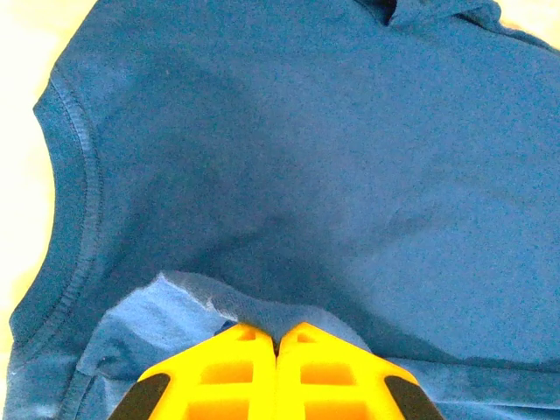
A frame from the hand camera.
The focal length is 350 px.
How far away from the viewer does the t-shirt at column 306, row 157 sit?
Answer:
about 229 mm
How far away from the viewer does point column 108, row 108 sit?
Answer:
about 185 mm
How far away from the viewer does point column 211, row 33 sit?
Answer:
about 199 mm
